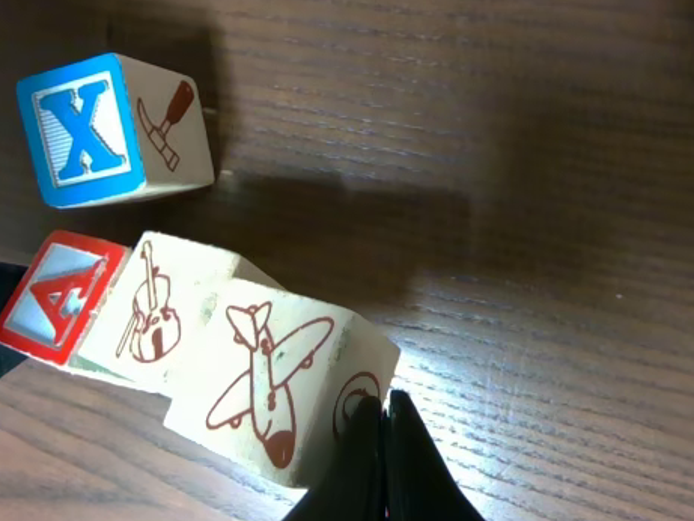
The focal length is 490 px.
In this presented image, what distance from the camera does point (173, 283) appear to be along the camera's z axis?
104 mm

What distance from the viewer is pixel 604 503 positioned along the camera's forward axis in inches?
4.83

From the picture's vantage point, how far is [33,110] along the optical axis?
0.373 feet

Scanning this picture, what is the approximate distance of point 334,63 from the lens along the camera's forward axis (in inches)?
4.85

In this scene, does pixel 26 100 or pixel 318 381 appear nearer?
pixel 318 381

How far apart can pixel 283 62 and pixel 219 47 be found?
1.9cm

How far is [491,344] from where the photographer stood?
12.4 cm

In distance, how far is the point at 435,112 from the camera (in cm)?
11.8

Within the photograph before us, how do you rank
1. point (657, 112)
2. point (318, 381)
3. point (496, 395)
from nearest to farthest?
point (318, 381), point (657, 112), point (496, 395)

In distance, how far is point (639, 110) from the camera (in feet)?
0.348

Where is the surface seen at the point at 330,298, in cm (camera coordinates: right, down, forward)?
(-0.4, 1.0, 13.4)

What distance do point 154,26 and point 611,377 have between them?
0.151m

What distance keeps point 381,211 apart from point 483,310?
3.6 centimetres

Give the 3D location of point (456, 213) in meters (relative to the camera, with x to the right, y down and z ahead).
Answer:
(0.028, -0.012, 0.121)

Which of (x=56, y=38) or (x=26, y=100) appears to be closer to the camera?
(x=26, y=100)

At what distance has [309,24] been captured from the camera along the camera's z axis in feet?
0.405

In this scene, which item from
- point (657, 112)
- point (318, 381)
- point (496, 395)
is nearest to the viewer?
point (318, 381)

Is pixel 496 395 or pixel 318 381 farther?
pixel 496 395

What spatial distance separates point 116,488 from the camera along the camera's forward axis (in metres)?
0.166

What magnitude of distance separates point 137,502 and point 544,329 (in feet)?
0.464

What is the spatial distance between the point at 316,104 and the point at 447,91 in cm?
3.3

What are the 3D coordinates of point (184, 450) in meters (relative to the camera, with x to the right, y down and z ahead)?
(-0.051, 0.060, 0.156)

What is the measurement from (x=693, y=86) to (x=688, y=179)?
20mm
